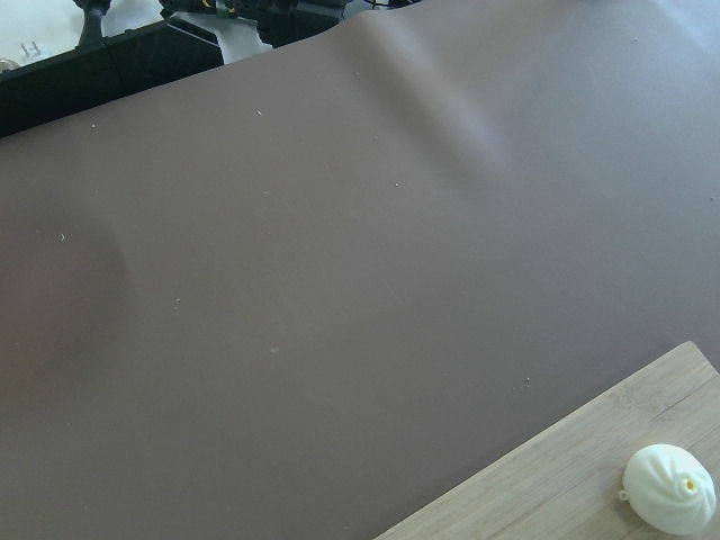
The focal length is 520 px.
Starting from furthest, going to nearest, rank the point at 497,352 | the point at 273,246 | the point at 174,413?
the point at 273,246
the point at 497,352
the point at 174,413

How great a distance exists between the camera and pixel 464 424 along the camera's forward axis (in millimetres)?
413

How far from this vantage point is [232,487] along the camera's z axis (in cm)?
38.5

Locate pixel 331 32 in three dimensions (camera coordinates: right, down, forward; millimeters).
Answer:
(-33, -270, 587)

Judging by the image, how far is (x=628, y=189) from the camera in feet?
1.696

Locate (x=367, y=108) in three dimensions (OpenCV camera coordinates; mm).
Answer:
(7, -171, 543)

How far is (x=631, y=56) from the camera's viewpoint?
1.954ft

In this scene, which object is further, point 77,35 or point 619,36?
point 77,35

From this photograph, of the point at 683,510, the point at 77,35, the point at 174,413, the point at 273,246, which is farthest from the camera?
the point at 77,35

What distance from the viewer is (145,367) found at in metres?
0.418

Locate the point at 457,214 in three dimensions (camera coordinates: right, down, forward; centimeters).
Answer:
(9.1, -5.6, 49.4)

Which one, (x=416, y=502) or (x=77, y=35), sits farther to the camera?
(x=77, y=35)

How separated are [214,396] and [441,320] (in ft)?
0.645

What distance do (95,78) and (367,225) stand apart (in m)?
0.308

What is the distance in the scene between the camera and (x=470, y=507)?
37.4 cm

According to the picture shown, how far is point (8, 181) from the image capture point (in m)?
0.485

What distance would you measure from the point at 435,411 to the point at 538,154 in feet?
0.927

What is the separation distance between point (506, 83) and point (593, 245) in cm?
20.5

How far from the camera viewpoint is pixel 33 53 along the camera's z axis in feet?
2.013

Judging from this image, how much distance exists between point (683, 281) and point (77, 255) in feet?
1.783

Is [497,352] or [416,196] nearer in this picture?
[497,352]

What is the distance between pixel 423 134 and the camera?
1.747 ft

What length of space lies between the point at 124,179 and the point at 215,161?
0.280 ft
